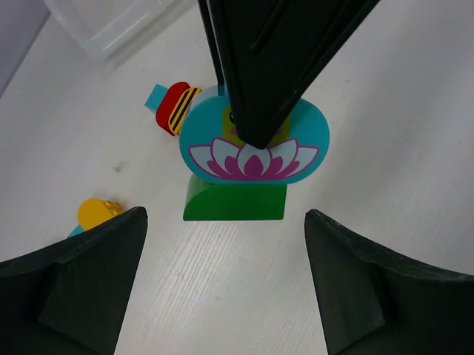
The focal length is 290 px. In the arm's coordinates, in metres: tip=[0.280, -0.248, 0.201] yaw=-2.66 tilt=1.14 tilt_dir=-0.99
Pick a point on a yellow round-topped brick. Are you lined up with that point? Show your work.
Yellow round-topped brick: pixel (96, 211)
Where the gripper would land, going straight down: (223, 215)
Gap right in the picture ~ -0.194 m
Gap up in the picture ~ 0.029 m
Picture right, in the arm's axes = (cos(yaw), sin(yaw)) = (cos(-2.66), sin(-2.66)) = (-0.886, -0.463)
Picture up, in the arm's axes = (-sin(yaw), cos(yaw)) = (0.463, -0.886)
Move = gap right * picture right + gap up * picture up = -0.194 * (-0.886, -0.463) + 0.029 * (0.463, -0.886) = (0.185, 0.064) m
Goal = tip + move = (0.280, -0.248) + (0.185, 0.064) = (0.465, -0.184) m
Distance to move = sqrt(0.185**2 + 0.064**2) = 0.196 m
Lined up (within 0.02 m)? 0.196 >= 0.02, so no
